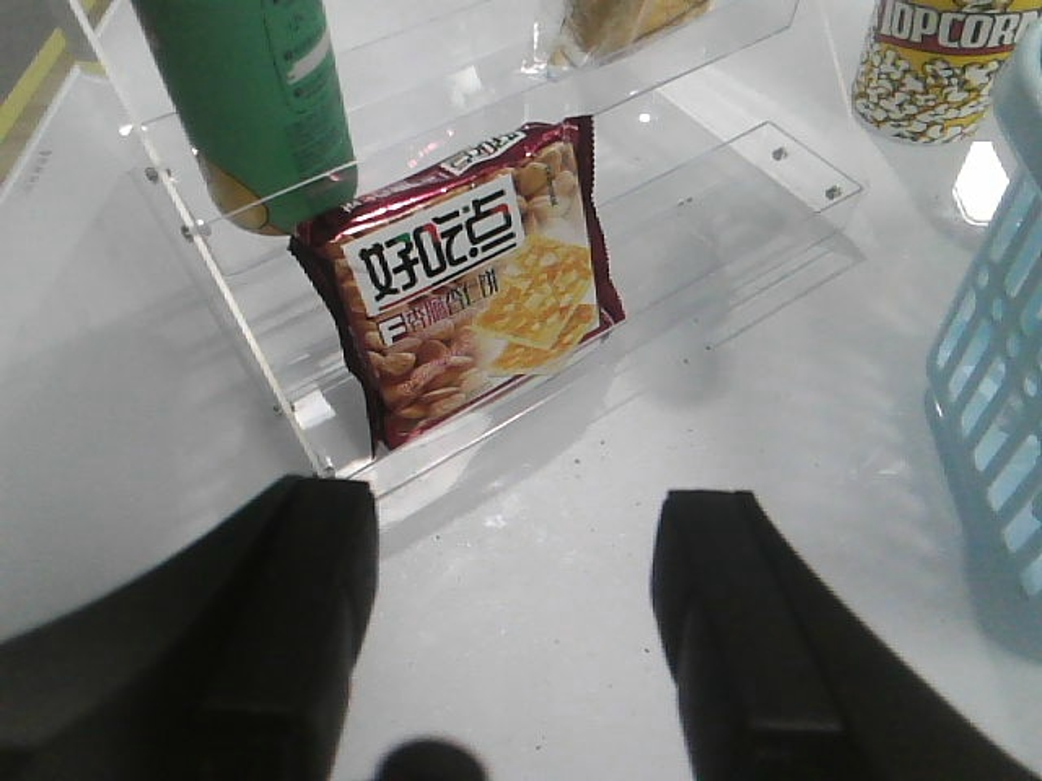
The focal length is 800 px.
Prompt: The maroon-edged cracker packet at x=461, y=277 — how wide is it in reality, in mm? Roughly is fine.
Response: Around 135 millimeters

